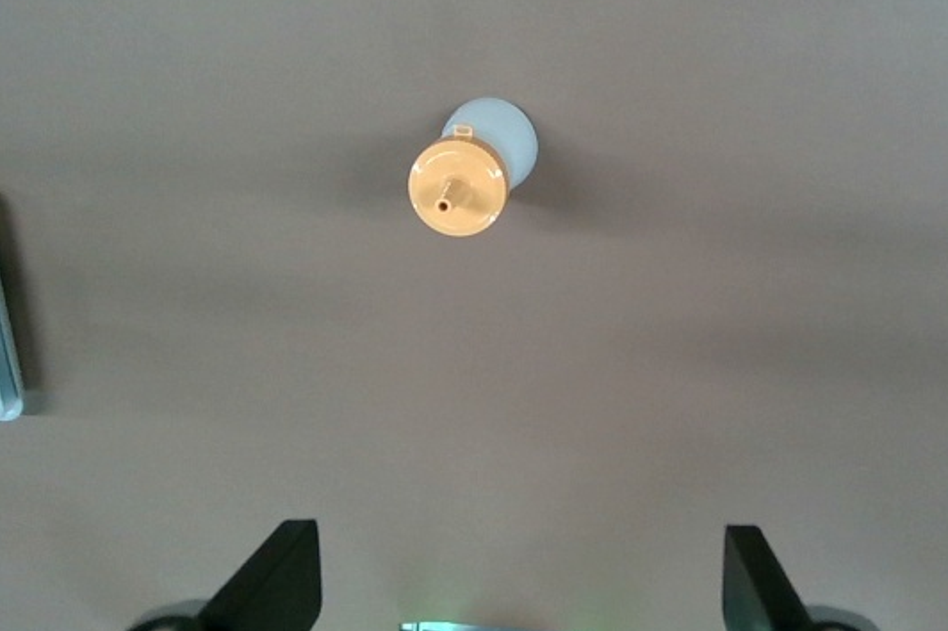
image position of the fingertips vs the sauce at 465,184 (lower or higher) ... Lower
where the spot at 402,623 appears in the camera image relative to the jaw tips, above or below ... Below
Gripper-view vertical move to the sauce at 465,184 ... Up
